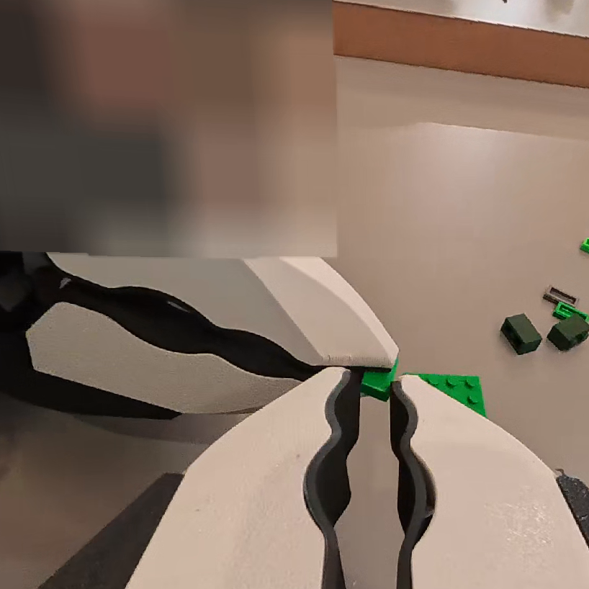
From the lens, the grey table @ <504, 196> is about 33 cm away.
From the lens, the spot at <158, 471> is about 20 cm away.
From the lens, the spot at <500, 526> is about 8 cm away.
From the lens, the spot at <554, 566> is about 7 cm away.
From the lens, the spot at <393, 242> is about 29 cm away.
